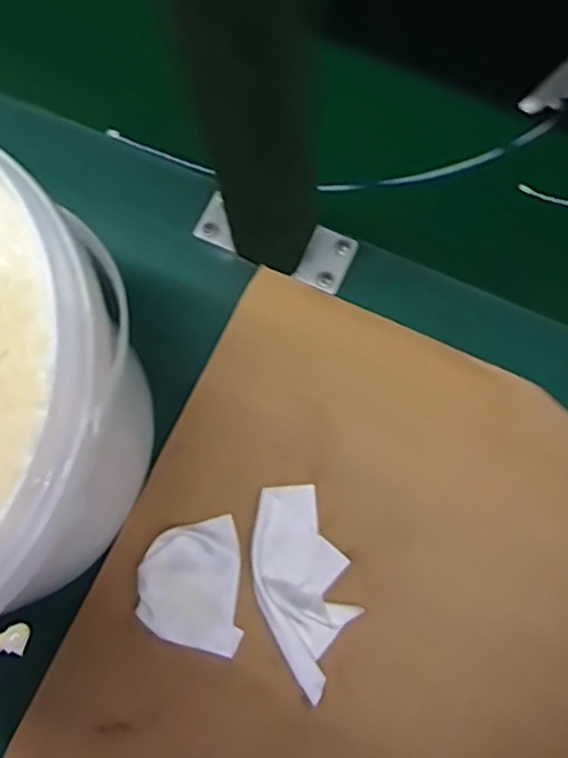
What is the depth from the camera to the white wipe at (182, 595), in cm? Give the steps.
Edges: (227, 514), (227, 658)
True span across the line of sight ≈ 8.0 cm
Apparent span = 658 − 514 = 144 px
Focal length ≈ 670 px
Depth = focal length × true span / apparent span = 670 × 8.0 / 144 = 37.2 cm
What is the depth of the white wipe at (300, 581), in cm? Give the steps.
Edges: (265, 488), (314, 706)
True span across the line of sight ≈ 12.3 cm
Apparent span = √((314 − 265)² + (706 − 488)²) = 223 px
Depth = focal length × true span / apparent span = 670 × 12.3 / 223 = 37.0 cm
